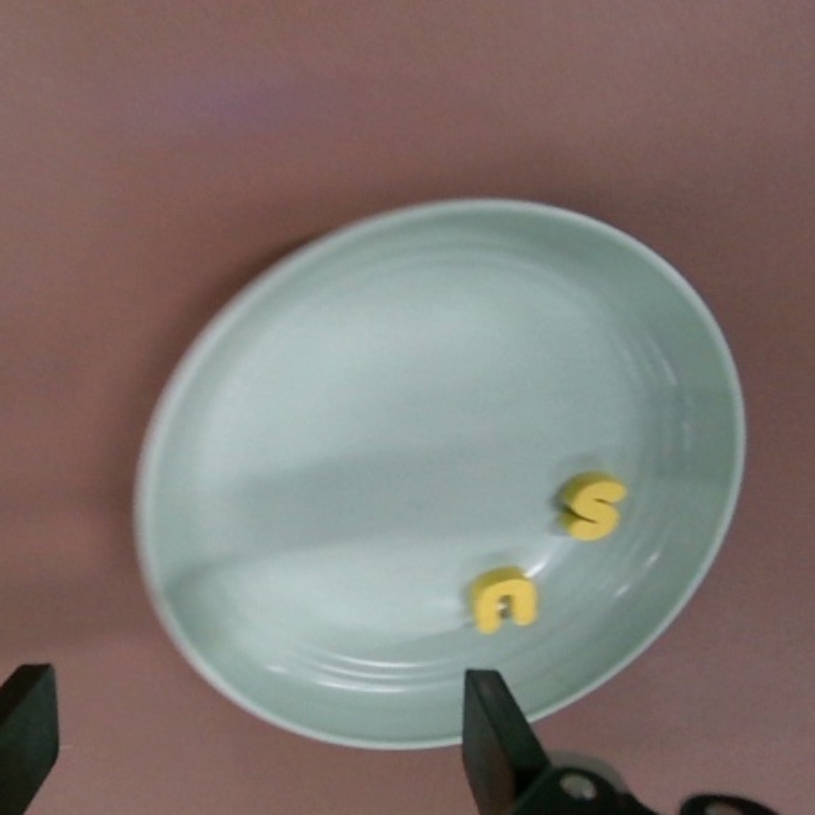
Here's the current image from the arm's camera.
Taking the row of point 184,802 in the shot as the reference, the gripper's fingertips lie above it.
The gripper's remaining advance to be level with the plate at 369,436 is 7.4 cm.
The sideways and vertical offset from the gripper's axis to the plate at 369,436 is 3.1 cm to the right and 5.0 cm up.
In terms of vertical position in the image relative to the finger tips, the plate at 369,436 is further up.
